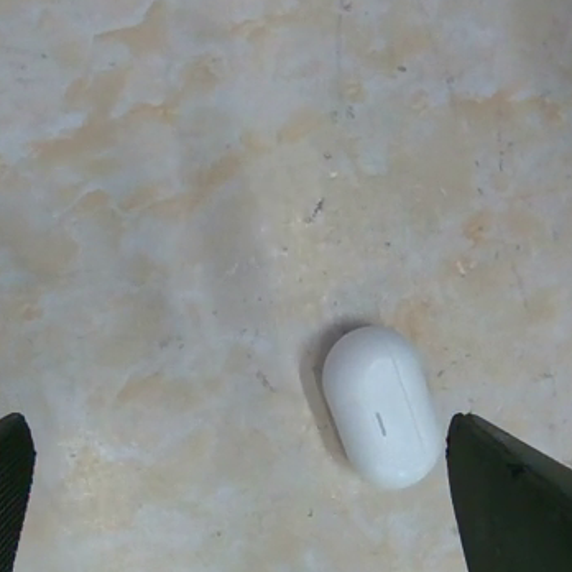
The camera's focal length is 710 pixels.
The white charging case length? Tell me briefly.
Lengthwise, the white charging case comes in at around 6.4 cm.
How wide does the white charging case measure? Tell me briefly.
The real-world width of the white charging case is close to 3.9 cm.
